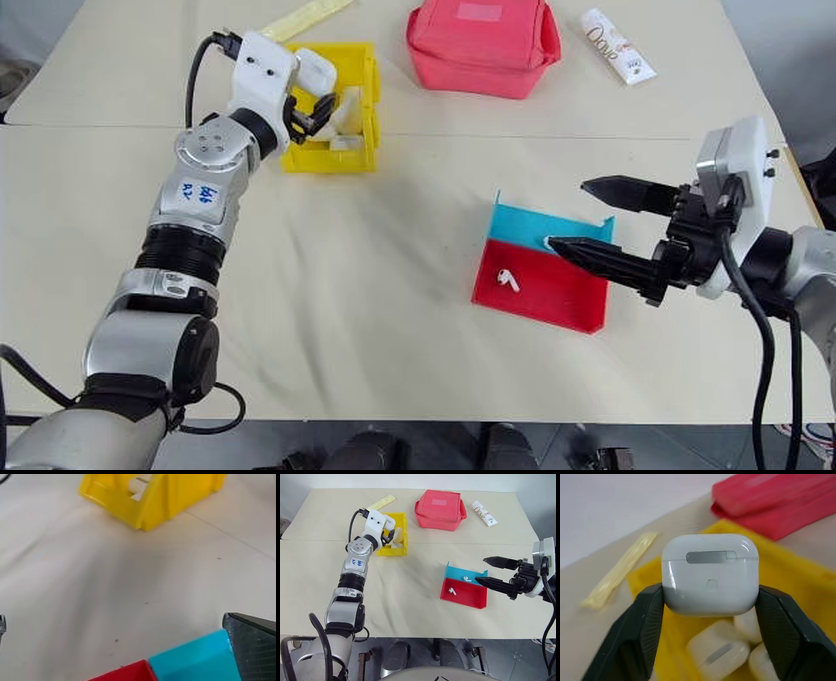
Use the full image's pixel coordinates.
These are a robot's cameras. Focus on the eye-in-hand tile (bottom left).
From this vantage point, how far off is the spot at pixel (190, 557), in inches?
15.1 inches
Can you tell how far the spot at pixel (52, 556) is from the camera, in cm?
39.4 centimeters
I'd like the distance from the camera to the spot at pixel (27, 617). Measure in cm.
32.4 centimeters
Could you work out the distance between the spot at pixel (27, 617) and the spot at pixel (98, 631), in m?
0.079 meters
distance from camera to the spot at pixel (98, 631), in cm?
30.6 centimeters
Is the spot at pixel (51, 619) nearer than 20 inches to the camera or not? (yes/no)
yes
